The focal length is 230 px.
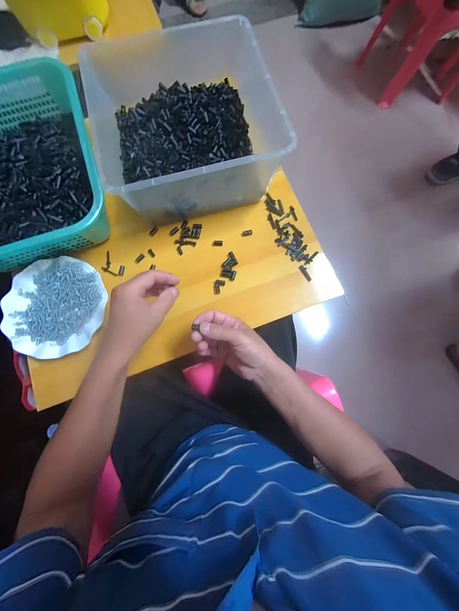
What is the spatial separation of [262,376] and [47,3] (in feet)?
3.000

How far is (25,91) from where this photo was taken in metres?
0.458

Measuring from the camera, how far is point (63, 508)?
0.913 feet

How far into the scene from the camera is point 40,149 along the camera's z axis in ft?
1.465

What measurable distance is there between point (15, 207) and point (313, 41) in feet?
5.788

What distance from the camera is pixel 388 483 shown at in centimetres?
31.0

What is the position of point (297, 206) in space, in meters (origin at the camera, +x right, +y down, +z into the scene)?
(0.142, -0.205, 0.469)

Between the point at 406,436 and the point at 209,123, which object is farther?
the point at 406,436

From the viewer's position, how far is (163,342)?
418 millimetres

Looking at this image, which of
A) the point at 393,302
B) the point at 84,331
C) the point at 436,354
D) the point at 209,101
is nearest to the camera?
the point at 84,331

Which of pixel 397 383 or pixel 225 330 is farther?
pixel 397 383

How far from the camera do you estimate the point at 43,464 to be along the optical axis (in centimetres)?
28.3

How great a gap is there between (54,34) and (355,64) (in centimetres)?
141.2

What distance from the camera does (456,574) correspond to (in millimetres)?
181

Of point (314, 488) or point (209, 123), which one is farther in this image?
point (209, 123)

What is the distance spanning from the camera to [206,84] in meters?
0.461

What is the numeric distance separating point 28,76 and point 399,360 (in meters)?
1.523

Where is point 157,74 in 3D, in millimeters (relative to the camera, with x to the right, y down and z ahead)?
(-142, -455, 443)

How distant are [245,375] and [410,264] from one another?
3.550 ft

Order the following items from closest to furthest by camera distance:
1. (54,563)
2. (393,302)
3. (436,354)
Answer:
1. (54,563)
2. (436,354)
3. (393,302)

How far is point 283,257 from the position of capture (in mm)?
450

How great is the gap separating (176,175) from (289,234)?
9.45 inches

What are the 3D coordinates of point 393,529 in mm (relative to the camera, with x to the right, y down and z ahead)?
(162, 221, 222)
